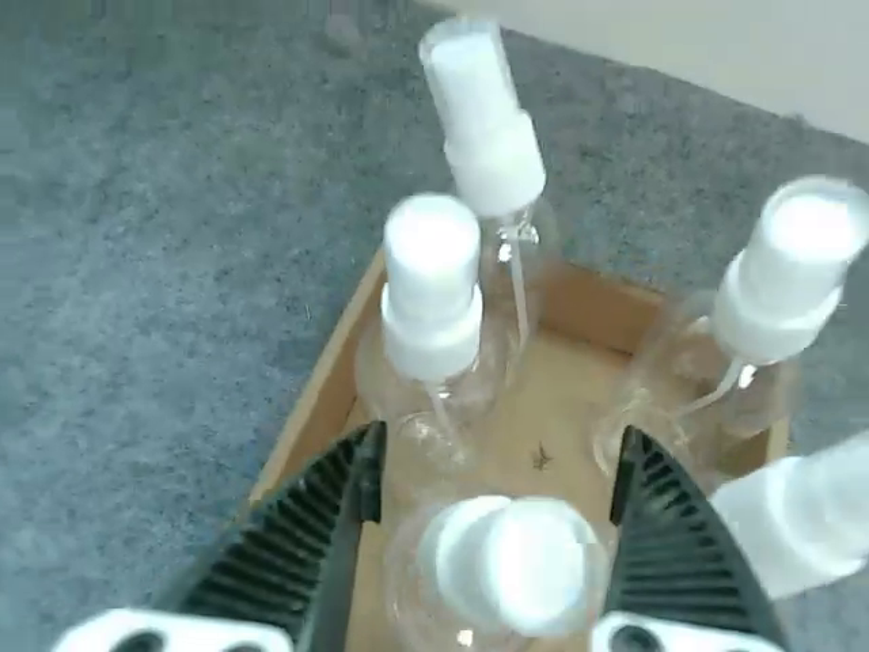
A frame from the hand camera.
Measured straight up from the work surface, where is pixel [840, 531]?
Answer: 12.5 centimetres
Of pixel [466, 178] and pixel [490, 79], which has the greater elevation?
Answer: pixel [490, 79]
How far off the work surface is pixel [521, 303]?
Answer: 7.5 centimetres
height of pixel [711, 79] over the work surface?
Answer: 0.0 centimetres
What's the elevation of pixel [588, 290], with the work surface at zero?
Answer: 3.0 centimetres
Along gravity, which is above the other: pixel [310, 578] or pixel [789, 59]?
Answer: pixel [310, 578]
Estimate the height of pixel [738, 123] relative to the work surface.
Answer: 0.0 centimetres
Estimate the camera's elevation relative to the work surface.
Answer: 23.7 centimetres
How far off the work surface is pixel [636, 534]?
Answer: 14.3 centimetres
